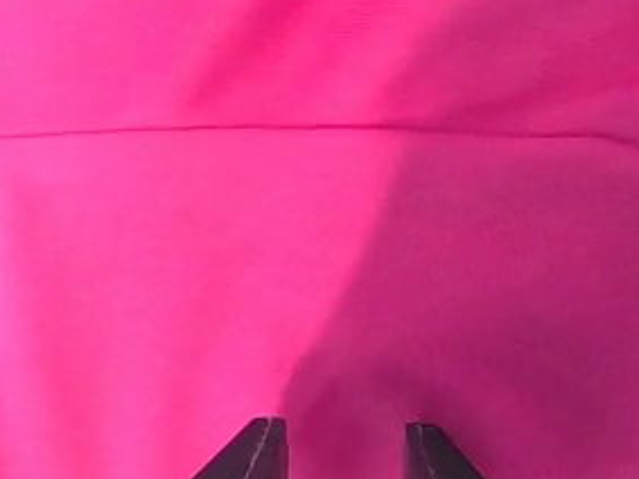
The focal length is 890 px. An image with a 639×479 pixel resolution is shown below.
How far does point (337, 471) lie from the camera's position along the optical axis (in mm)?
161

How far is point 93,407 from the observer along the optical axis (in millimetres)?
174

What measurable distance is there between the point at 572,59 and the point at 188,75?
61 mm

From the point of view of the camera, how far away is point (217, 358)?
0.16m

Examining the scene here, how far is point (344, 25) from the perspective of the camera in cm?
13.8

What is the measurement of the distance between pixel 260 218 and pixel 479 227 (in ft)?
0.12

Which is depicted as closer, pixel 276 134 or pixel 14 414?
pixel 276 134

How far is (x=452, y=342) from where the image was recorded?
5.82 inches

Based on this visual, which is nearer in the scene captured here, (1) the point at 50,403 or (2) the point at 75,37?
(2) the point at 75,37

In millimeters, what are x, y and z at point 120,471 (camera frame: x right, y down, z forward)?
(-40, 47, 176)

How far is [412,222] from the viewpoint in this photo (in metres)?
0.14

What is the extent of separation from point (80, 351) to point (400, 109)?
0.258 ft

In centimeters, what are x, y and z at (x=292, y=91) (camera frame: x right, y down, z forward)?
(-0.4, -2.3, 14.4)

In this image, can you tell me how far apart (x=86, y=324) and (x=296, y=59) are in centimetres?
6.6

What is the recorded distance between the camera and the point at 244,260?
6.18 inches

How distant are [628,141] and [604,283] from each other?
0.02 meters

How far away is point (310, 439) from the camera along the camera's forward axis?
0.16 meters

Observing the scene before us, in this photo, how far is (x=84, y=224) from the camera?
165 millimetres

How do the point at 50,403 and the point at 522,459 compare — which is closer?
the point at 522,459

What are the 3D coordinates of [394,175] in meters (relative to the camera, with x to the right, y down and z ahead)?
(0.012, -0.010, 0.143)

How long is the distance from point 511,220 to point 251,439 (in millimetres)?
53
